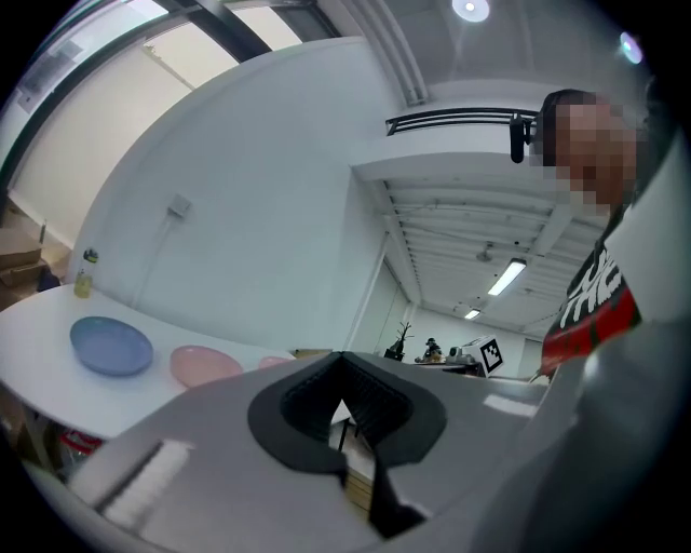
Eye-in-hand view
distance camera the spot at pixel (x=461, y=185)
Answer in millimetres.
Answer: Looks like 1288 millimetres.
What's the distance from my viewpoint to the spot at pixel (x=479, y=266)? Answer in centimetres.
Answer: The spot at pixel (x=479, y=266) sits about 225.4 centimetres away.
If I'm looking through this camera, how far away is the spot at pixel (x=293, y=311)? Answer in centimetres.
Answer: I'd estimate 116.5 centimetres.
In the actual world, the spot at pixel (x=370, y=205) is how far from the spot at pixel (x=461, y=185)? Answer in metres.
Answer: Roughly 0.988 metres in a straight line.
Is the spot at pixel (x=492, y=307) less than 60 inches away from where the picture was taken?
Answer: nope
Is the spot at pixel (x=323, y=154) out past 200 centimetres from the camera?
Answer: nope
